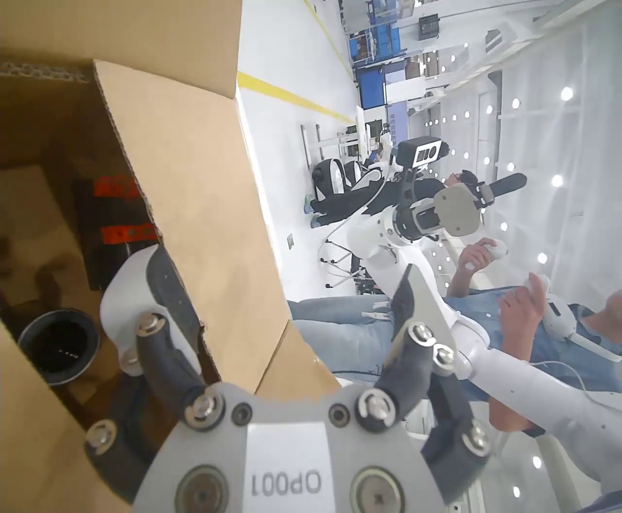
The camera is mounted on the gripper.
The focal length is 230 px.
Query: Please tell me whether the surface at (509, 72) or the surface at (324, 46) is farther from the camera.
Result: Probably the surface at (509, 72).
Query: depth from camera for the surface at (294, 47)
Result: The surface at (294, 47) sits about 8.4 feet away.
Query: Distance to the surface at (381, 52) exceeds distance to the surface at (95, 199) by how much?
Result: Roughly 18.5 feet farther from the camera.
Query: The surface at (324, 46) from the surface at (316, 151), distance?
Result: It's about 7.3 feet.
